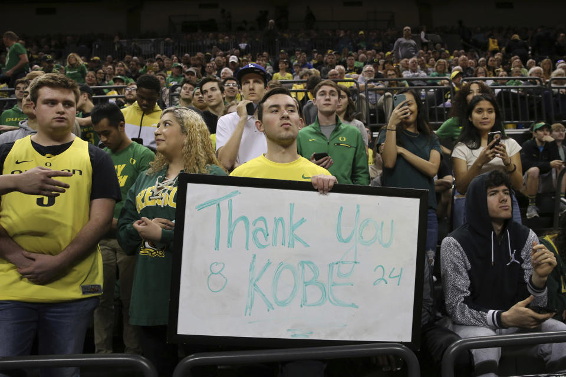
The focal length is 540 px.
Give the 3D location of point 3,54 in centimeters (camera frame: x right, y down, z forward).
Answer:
(-1174, -563, 2273)

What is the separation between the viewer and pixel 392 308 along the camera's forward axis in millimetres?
2799

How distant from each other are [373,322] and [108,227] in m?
1.57

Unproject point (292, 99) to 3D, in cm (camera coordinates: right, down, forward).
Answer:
(6, -55, 335)

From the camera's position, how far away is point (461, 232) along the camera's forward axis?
3.84 metres

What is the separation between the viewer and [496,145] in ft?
15.3

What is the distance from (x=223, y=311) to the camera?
267 cm

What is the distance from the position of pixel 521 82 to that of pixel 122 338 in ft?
32.9

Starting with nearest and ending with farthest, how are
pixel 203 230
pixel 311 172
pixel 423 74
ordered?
pixel 203 230, pixel 311 172, pixel 423 74

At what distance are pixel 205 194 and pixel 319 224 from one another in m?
0.60

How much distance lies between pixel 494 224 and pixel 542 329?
2.52 ft

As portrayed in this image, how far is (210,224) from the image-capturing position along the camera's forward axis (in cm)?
270

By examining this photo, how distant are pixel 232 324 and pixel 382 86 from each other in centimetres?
919

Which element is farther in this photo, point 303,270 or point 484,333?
point 484,333

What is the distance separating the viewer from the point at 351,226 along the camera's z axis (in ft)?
9.21

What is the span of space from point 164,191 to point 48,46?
27.0 m

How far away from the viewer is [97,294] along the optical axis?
3020mm

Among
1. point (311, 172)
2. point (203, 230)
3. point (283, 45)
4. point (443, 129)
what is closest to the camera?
point (203, 230)

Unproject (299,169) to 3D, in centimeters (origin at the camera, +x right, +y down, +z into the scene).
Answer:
(10, -11, 323)

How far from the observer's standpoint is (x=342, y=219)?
9.19ft

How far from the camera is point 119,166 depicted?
450cm

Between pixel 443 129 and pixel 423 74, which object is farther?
pixel 423 74

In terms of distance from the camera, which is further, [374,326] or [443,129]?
[443,129]
